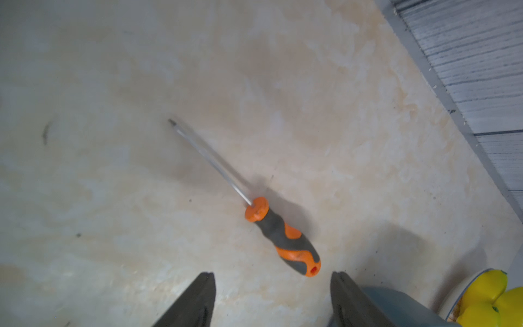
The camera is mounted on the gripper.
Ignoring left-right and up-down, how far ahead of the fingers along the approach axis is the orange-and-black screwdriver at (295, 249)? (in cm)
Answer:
3.4 centimeters
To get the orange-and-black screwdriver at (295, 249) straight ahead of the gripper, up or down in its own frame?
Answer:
Down
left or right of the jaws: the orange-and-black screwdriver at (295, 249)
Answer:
Right
